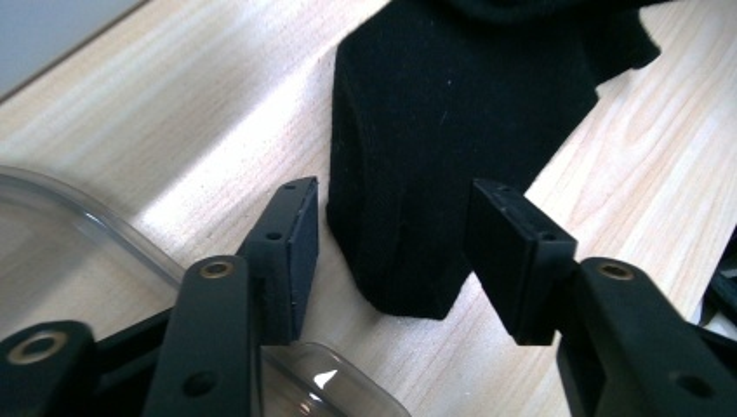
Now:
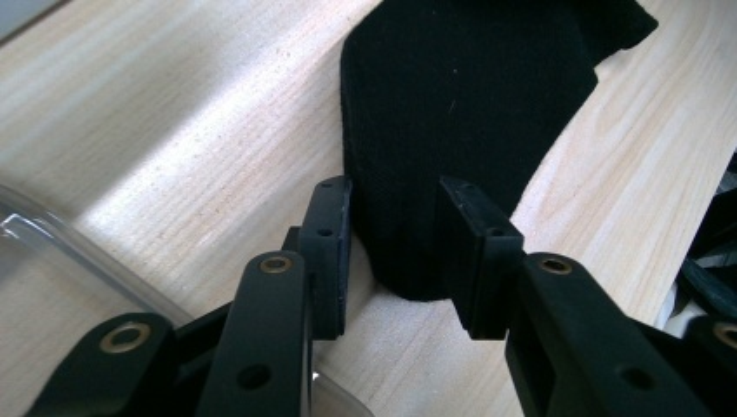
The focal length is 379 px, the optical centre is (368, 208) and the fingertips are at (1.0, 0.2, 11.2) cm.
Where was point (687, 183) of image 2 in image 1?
[718, 192]
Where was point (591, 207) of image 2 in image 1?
[621, 215]
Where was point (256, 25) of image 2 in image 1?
[299, 36]
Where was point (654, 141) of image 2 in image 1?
[684, 150]
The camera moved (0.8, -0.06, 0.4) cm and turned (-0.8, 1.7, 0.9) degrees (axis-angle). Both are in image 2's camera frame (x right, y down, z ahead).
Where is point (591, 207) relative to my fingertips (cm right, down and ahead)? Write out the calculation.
In image 1: (621, 215)
Lens distortion: small
Without the rotation = (621, 215) rotated by (0.8, -1.7, -0.9) degrees = (605, 206)
Parallax in x = 605 - 591 = 14 px
Pixels from centre = 605 - 368 = 237 px
Depth = (focal length * move right - pixels from centre * move ahead) / parallax = (379 * 0.8 - 237 * 0.4) / 14 = (303.2 - 94.8) / 14 = 208.4 / 14 = 14.9 cm
Right of the camera = (x - centre x) * depth / focal length = (591 - 368) * 14.9 / 379 = 8.8 cm
Down from the camera = (y - centre y) * depth / focal length = (207 - 208) * 14.9 / 379 = 0.0 cm
Offset = (right, down, depth) - fingertips = (8.8, 0.0, 14.9) - (1.0, 0.2, 11.2) = (7.8, -0.2, 3.7) cm
Between the fingers? no
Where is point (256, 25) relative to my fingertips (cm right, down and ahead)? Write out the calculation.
In image 1: (299, 36)
Lens distortion: small
Without the rotation = (299, 36) rotated by (0.8, -1.7, -0.9) degrees = (284, 30)
Parallax in x = 284 - 256 = 28 px
Pixels from centre = 284 - 368 = -84 px
Depth = (focal length * move right - pixels from centre * move ahead) / parallax = (379 * 0.8 - (-84) * 0.4) / 28 = (303.2 - (-33.6)) / 28 = 336.8 / 28 = 12.0 cm
Right of the camera = (x - centre x) * depth / focal length = (256 - 368) * 12.0 / 379 = -3.5 cm
Down from the camera = (y - centre y) * depth / focal length = (25 - 208) * 12.0 / 379 = -5.8 cm
Offset = (right, down, depth) - fingertips = (-3.5, -5.8, 12.0) - (1.0, 0.2, 11.2) = (-4.5, -6.0, 0.8) cm
Between the fingers? no
